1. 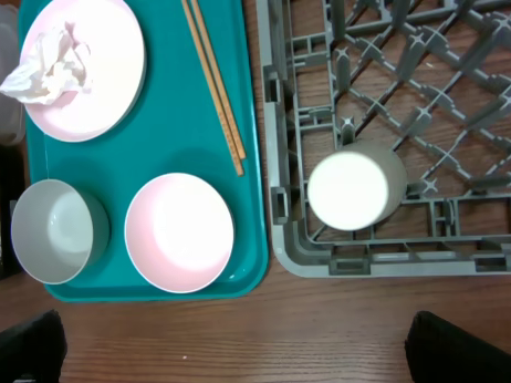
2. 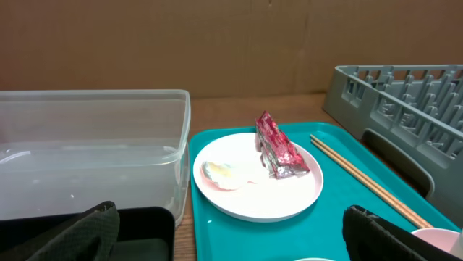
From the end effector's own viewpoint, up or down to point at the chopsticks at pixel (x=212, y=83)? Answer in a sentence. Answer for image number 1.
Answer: In the gripper's camera frame, the direction toward the chopsticks at pixel (x=212, y=83) is up.
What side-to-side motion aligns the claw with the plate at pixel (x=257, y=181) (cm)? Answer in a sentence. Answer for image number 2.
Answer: In the left-right direction, the plate at pixel (x=257, y=181) is displaced from the claw by 4 cm to the right.
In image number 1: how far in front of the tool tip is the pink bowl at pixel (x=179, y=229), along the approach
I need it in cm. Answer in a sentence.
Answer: The forward distance from the fingertips along the approach axis to the pink bowl at pixel (x=179, y=229) is 27 cm.
